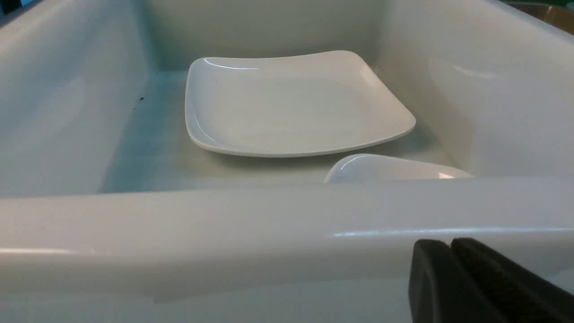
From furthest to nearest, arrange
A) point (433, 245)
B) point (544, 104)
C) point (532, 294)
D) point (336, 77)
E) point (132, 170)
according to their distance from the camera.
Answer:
1. point (336, 77)
2. point (132, 170)
3. point (544, 104)
4. point (433, 245)
5. point (532, 294)

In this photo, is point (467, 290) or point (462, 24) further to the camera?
point (462, 24)

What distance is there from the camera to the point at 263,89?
47.7 centimetres

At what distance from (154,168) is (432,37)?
0.316 m

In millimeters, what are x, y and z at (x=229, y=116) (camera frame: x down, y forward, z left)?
(-51, 419, 62)

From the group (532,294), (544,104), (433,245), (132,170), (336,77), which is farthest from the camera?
(336,77)

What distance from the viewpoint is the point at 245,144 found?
0.387 meters

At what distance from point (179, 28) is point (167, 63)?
5.3 cm

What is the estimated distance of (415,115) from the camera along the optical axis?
1.539ft

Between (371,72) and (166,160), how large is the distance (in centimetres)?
27.1

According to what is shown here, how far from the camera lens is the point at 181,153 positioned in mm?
402

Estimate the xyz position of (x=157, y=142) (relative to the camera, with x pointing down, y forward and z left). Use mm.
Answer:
(-24, 417, 135)

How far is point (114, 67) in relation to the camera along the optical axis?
0.440 meters

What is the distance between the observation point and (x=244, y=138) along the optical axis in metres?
0.390

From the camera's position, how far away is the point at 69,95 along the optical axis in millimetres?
338

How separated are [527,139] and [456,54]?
0.129 meters

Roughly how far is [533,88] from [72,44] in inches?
14.50

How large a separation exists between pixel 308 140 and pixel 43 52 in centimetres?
22.9

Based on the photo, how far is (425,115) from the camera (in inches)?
17.54

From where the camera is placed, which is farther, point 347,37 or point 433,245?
point 347,37

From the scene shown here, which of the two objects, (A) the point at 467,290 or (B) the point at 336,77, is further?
(B) the point at 336,77

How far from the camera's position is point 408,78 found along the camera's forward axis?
0.490 metres

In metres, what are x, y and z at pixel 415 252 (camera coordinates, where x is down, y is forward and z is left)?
(0.024, 0.115, -0.036)
